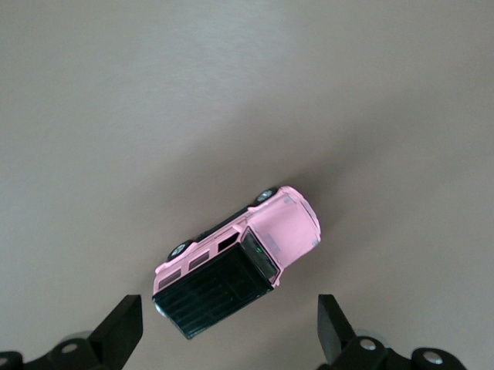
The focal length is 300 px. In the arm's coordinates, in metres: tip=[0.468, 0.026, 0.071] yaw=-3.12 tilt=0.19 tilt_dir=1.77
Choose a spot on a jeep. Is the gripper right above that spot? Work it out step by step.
Jeep: at (236, 260)
Spot straight below the gripper: (231, 270)
Error right in the image: about 0.003 m
Error up in the image: about 0.007 m
Image right, in the arm's axes = (cos(yaw), sin(yaw)) = (cos(-3.12), sin(-3.12)) = (-1.000, -0.022)
Image up, in the arm's axes = (-sin(yaw), cos(yaw)) = (0.022, -1.000)
Move = error right * image right + error up * image up = 0.003 * (-1.000, -0.022) + 0.007 * (0.022, -1.000) = (-0.003, -0.007) m
New position = tip + move = (0.468, 0.026) + (-0.003, -0.007) = (0.465, 0.019) m
Length of the move = sqrt((-0.003)^2 + (-0.007)^2) = 0.008 m
Lined up (within 0.02 m)? 0.008 < 0.02, so yes
